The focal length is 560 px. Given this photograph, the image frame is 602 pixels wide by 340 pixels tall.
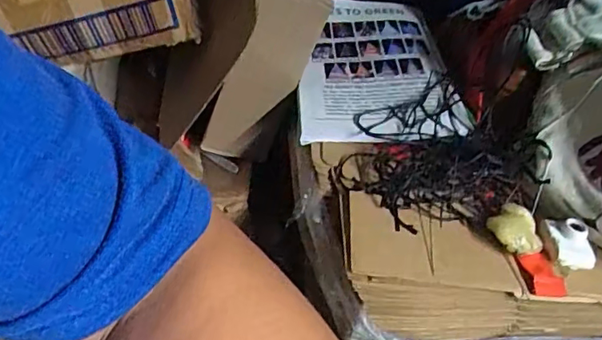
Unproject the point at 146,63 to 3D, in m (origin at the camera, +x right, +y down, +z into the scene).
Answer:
(-0.175, -0.120, 0.634)

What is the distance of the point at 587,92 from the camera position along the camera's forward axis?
438mm

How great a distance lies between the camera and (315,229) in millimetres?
450

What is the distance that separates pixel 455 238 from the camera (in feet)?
1.420

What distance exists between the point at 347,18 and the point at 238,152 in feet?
0.665

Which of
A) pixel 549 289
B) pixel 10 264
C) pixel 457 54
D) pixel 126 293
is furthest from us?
pixel 457 54

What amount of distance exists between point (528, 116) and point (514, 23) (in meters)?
0.097

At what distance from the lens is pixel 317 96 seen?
0.538 meters

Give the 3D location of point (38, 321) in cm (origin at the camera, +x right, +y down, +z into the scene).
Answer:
(-9.8, 5.7, 20.9)

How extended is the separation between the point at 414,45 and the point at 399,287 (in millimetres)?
300

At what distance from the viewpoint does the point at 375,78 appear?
56.7 cm

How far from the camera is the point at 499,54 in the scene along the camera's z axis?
51.1 cm

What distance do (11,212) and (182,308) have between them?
0.256 ft

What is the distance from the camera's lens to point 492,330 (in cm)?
41.8

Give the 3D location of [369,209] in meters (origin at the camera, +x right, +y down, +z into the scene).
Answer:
(0.055, 0.032, 0.450)

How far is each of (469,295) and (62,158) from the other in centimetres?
31.4

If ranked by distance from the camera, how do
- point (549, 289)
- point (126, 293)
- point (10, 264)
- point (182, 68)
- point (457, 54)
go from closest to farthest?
point (10, 264) → point (126, 293) → point (549, 289) → point (457, 54) → point (182, 68)

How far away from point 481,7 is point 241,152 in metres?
0.294

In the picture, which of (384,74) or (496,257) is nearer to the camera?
(496,257)

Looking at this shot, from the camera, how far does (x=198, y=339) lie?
223mm

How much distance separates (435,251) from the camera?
0.417 meters

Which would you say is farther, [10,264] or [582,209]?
[582,209]

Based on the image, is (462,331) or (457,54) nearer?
(462,331)
